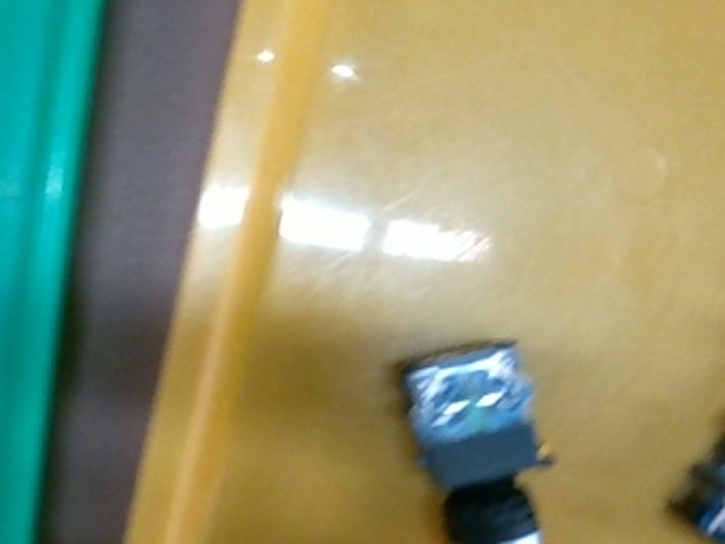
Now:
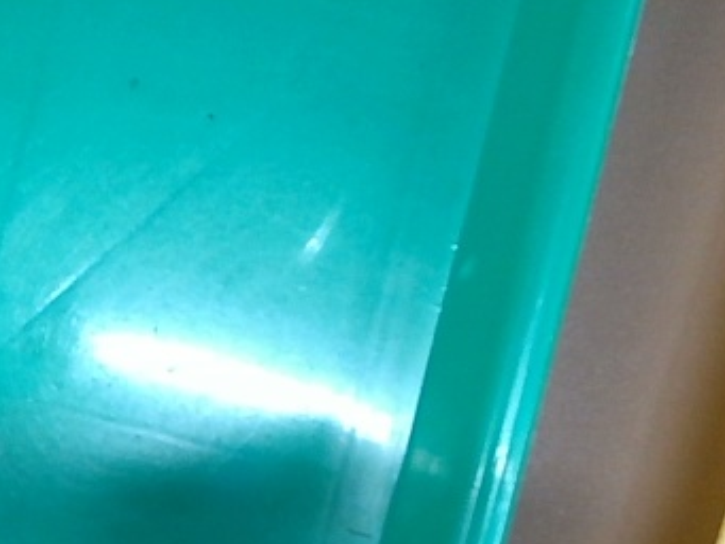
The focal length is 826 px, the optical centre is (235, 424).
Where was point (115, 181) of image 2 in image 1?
out of view
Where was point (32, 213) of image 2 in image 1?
out of view
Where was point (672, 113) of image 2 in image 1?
out of view
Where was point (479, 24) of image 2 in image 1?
out of view
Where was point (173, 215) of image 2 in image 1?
out of view
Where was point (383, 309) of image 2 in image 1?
out of view
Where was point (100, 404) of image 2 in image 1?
out of view
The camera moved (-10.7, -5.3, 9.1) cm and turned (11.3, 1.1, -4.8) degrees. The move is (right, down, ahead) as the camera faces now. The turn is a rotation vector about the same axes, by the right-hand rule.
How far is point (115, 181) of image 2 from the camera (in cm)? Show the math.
In image 1: out of view, so can't triangulate
Depth by eye: about 19.5 cm
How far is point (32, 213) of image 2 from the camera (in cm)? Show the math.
In image 1: out of view, so can't triangulate
Depth by eye: about 19.5 cm
